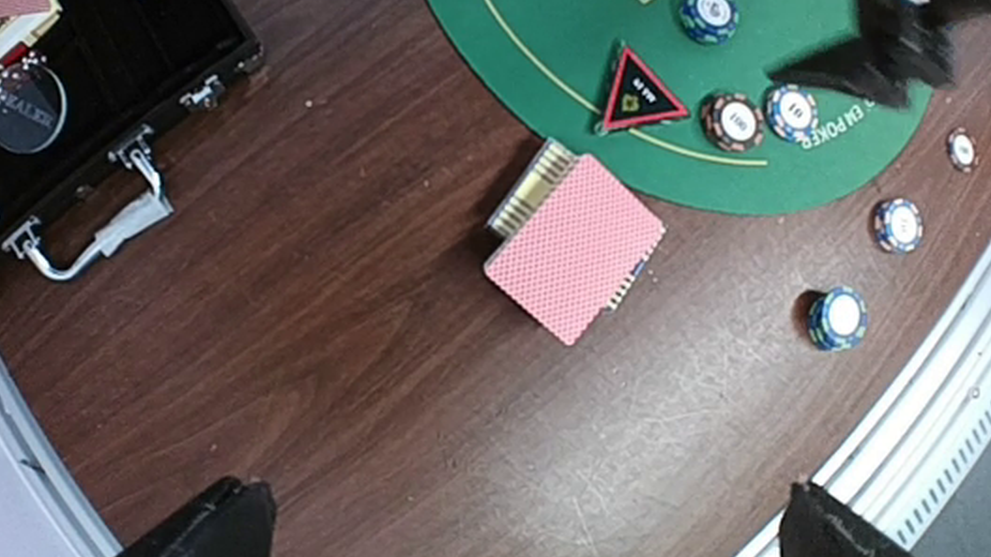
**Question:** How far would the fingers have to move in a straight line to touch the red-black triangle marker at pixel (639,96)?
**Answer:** 34.1 cm

